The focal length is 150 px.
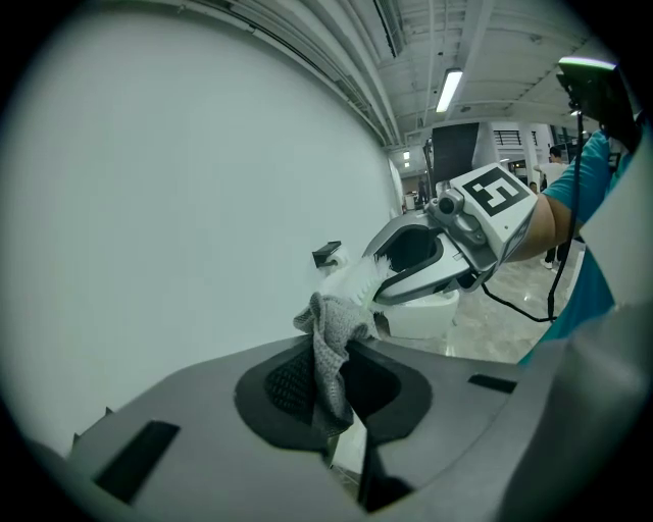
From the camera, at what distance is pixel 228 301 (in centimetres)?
41.9

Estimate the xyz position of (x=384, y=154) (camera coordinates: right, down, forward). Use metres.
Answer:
(1.553, -2.794, 3.478)

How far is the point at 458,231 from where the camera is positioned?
0.134m

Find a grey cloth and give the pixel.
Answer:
(329, 332)

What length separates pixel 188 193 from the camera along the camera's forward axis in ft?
1.068

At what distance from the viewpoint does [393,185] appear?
428.9cm

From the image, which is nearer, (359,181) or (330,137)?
(330,137)

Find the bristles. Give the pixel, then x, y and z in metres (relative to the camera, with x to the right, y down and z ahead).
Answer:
(357, 277), at (0.031, 0.018, 0.147)

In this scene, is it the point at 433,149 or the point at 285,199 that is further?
the point at 433,149

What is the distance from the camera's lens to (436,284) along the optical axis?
0.421ft

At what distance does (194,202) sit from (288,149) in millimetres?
539

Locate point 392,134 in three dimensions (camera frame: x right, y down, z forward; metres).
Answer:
(1.396, -2.632, 2.543)

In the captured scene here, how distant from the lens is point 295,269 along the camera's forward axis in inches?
26.72

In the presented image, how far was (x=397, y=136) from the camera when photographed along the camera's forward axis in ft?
8.754

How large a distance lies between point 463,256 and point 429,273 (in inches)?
1.79

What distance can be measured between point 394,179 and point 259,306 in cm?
559.7

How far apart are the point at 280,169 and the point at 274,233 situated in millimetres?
305

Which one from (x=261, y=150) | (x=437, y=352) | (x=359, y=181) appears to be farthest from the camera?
(x=359, y=181)

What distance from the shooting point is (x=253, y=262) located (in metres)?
0.506
